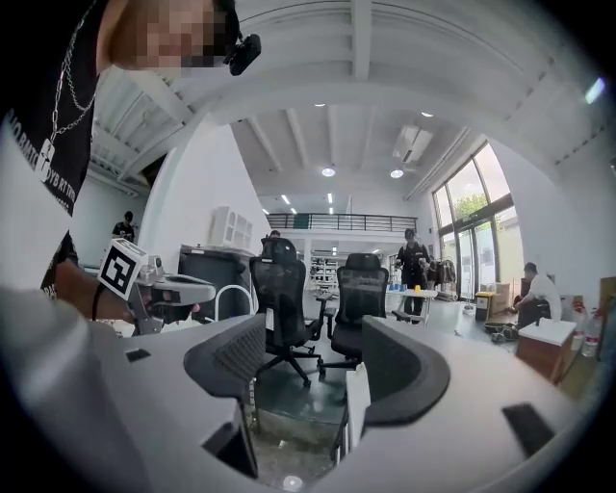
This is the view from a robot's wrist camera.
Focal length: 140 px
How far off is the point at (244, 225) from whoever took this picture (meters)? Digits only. 3.019
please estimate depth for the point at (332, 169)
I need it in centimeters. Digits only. 565.8
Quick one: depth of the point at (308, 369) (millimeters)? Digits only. 1127
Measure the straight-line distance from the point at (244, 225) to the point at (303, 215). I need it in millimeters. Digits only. 4575
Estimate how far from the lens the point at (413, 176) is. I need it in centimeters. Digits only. 575.7
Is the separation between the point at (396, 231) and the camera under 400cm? No
